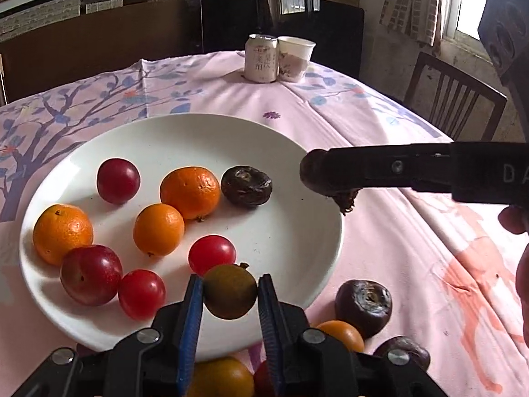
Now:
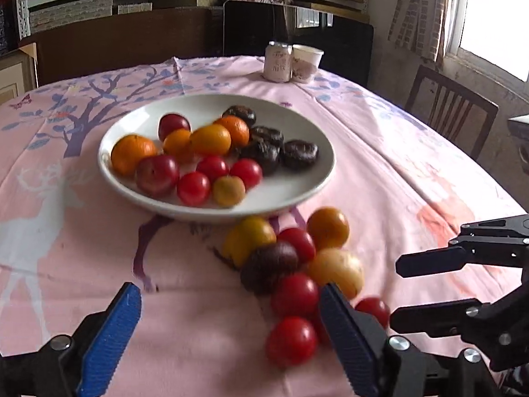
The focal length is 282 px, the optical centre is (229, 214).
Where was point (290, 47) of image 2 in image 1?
[276, 40]
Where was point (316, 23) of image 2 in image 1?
[301, 9]
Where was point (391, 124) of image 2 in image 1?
[401, 132]
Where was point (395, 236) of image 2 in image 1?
[417, 324]
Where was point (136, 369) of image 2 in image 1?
out of view
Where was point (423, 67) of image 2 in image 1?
[422, 54]
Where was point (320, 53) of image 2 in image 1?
[311, 46]
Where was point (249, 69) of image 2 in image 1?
[228, 67]
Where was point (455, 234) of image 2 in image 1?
[485, 300]
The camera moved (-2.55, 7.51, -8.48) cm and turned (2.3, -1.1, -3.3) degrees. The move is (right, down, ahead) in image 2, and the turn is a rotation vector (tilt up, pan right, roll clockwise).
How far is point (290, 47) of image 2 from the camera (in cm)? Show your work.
Same point in image 1: (276, 40)
Lens distortion: too large to triangulate
Depth ≈ 54.8 cm
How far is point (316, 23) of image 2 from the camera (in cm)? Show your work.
Same point in image 1: (301, 9)
Lens distortion: too large to triangulate
Depth ≈ 119.4 cm
